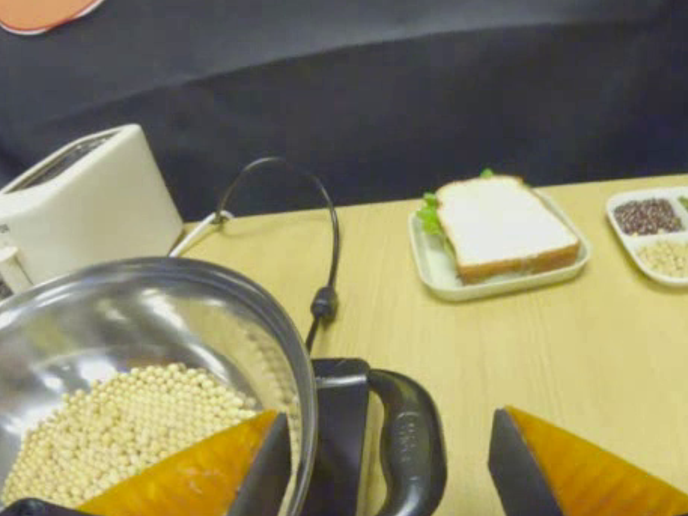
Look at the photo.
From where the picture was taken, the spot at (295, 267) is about 46.2 cm away.
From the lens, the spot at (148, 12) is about 53.2 cm away.
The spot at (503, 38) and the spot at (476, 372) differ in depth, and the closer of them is the spot at (476, 372).
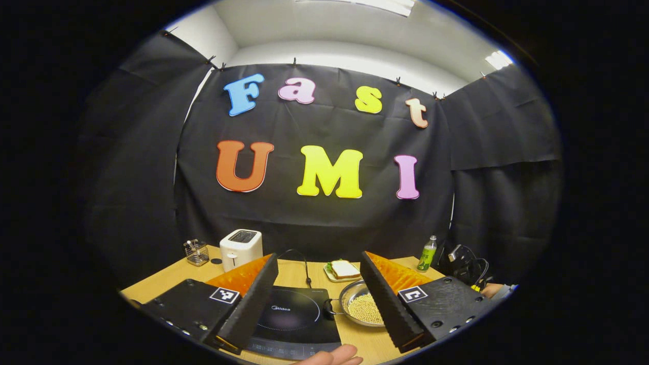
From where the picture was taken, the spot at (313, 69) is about 88.1 cm away.
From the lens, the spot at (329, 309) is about 27.9 cm away.
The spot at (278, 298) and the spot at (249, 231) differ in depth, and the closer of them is the spot at (278, 298).
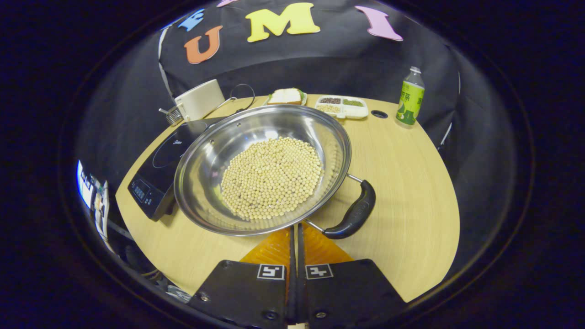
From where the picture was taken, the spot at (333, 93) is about 59.9 cm away.
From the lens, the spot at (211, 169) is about 24.3 cm away.
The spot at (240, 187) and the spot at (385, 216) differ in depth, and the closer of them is the spot at (385, 216).
